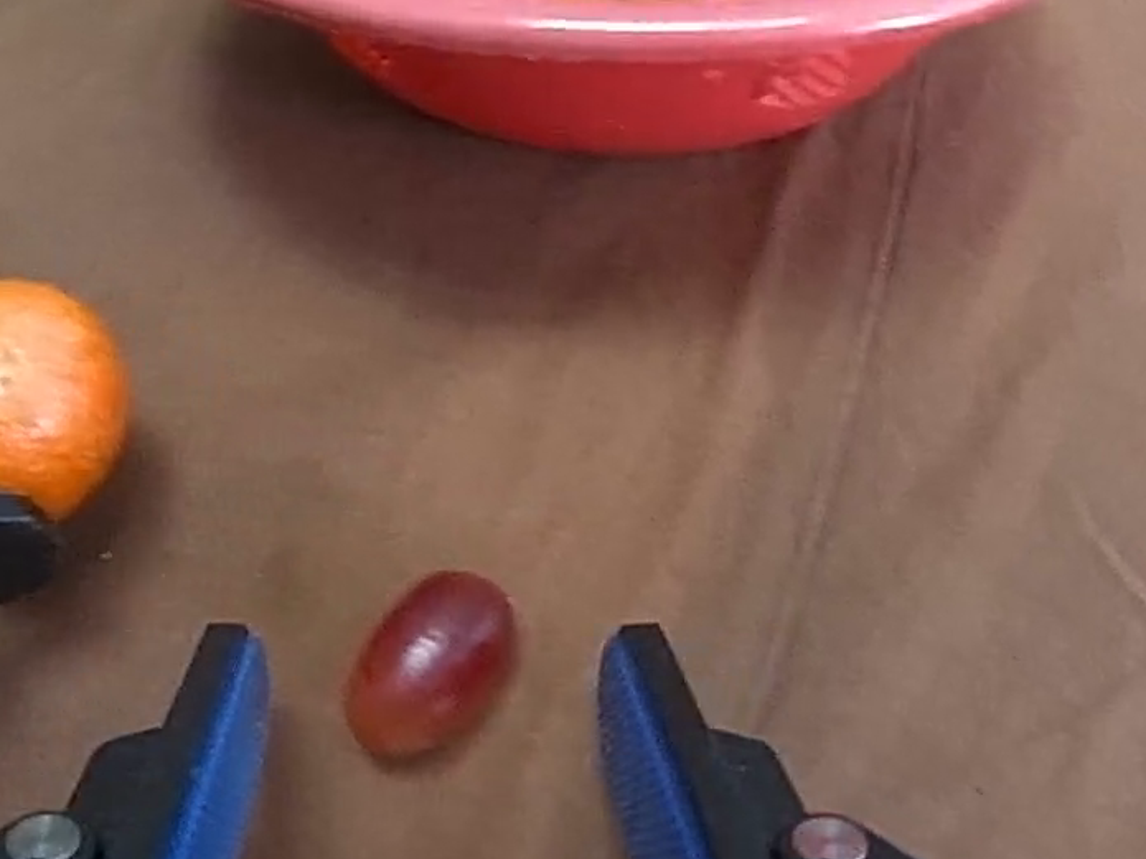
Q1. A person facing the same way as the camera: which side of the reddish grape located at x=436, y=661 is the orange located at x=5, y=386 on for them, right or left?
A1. left

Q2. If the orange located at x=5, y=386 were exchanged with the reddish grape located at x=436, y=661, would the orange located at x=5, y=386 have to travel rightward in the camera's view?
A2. yes

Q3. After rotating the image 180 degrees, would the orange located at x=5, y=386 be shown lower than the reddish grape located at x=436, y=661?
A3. yes

